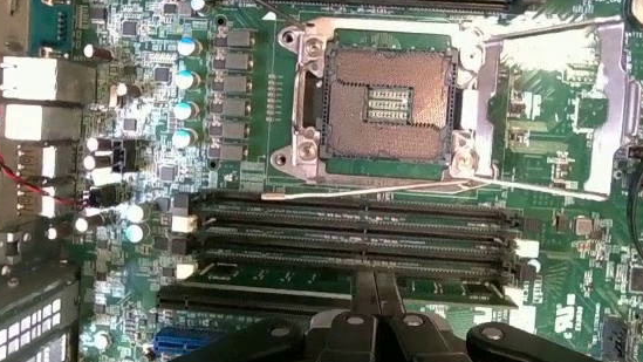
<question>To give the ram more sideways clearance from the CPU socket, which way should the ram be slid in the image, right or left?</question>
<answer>Left.</answer>
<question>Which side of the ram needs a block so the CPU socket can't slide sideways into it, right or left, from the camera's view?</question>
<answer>Right.</answer>
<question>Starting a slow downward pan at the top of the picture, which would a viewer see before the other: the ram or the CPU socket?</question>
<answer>The CPU socket.</answer>
